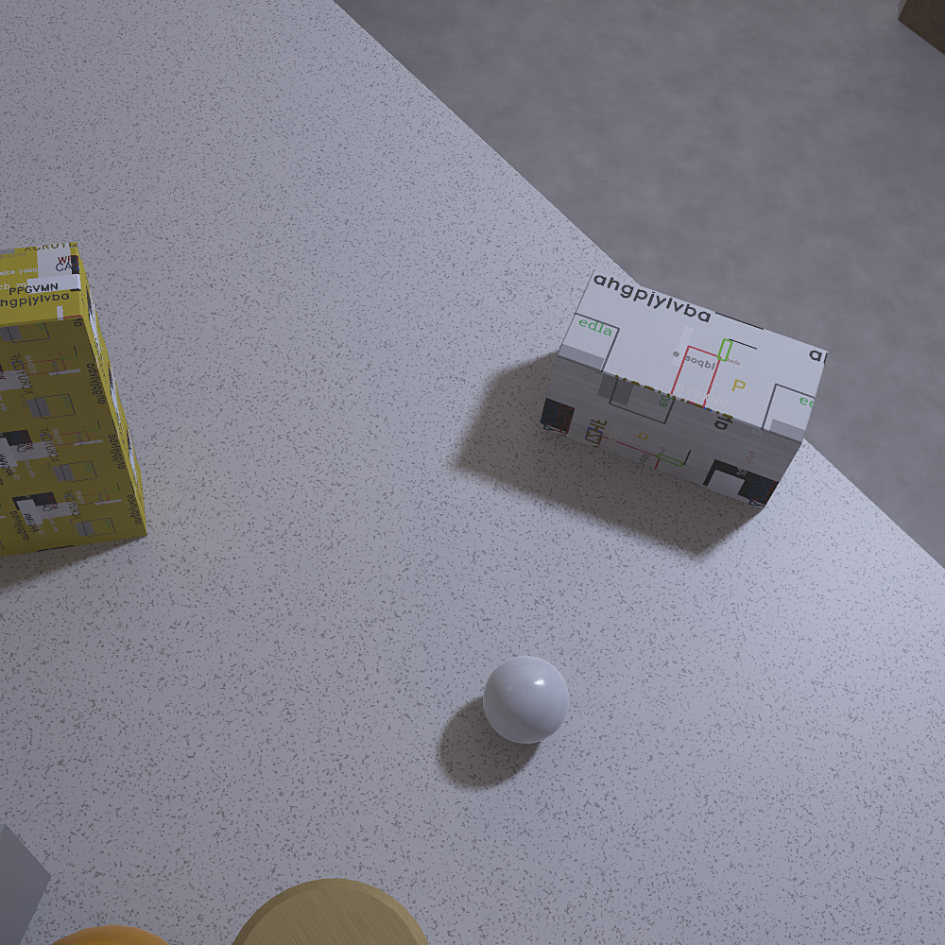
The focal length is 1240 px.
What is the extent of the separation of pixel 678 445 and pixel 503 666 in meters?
0.16

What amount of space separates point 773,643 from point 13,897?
366 mm

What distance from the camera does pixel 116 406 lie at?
0.56 metres

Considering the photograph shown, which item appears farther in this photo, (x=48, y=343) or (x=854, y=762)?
(x=854, y=762)

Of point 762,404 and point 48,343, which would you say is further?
point 762,404

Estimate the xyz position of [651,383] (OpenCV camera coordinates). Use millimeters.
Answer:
(89, -44, 615)

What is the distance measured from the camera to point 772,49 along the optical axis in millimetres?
2241

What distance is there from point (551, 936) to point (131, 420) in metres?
0.33

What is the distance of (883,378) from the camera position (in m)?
1.88

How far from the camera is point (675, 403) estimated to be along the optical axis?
61.5 cm

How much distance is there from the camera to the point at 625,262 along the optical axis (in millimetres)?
1953

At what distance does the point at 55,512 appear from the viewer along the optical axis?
0.58 m

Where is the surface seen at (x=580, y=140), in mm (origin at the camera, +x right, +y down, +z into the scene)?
(181, -556, 2082)

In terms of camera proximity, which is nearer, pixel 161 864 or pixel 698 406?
pixel 161 864

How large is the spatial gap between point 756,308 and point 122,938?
1624 mm

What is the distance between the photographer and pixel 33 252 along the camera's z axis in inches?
19.04

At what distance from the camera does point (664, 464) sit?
660 mm
